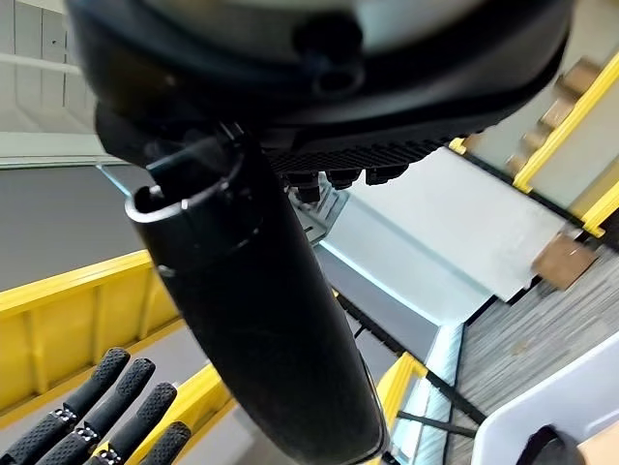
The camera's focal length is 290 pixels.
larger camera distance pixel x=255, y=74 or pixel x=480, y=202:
Pixel x=480, y=202
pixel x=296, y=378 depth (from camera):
7 cm
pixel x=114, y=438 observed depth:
20 cm
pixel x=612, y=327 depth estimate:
109 cm
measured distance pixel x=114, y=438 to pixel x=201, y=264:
22 cm
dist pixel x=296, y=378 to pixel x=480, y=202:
222 cm
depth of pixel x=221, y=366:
7 cm
